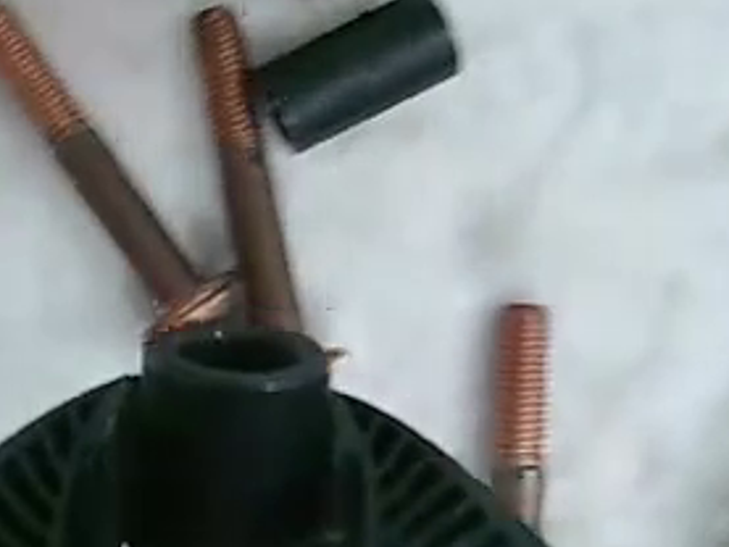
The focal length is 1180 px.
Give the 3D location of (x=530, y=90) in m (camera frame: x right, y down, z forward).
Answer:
(0.031, -0.034, 0.225)

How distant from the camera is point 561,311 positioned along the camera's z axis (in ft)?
0.747

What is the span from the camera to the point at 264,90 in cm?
21.2

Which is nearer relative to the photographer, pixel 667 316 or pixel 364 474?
pixel 364 474

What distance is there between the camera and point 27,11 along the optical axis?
0.211m

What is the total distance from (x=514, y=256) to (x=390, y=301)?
25 mm

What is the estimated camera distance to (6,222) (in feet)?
0.694

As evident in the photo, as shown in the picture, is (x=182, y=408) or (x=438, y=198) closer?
(x=182, y=408)

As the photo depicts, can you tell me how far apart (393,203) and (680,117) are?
0.057 metres

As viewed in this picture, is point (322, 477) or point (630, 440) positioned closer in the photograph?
point (322, 477)

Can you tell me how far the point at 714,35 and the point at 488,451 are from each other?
9.0 cm

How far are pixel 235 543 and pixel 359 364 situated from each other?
0.339 ft

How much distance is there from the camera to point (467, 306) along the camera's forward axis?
0.225 metres

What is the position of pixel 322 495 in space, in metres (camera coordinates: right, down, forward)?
(-0.004, 0.023, 0.125)

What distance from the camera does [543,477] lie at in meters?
0.227

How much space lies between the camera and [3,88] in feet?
0.691

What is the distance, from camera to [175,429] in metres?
0.118

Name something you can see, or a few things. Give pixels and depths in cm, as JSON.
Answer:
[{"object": "upright black sleeve", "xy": [230, 516], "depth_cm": 12.0}]
